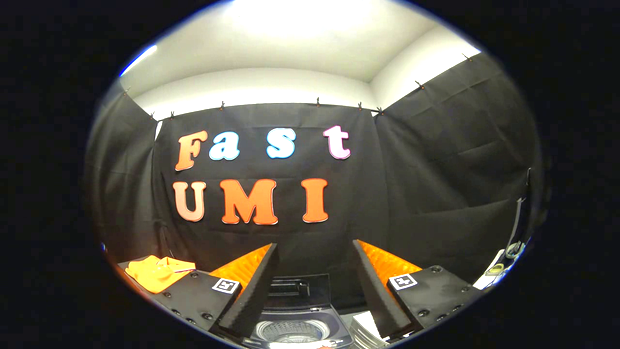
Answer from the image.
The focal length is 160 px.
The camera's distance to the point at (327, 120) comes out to 45.8 inches.
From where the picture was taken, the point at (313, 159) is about 41.1 inches away.
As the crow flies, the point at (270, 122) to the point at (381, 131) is 37.2 inches.
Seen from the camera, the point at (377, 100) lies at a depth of 82.3 inches.
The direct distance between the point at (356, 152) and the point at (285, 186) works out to 23.0 inches.
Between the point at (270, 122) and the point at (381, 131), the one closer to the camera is the point at (270, 122).
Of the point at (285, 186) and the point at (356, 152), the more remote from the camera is the point at (356, 152).
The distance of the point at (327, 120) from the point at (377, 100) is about 63.1 inches.
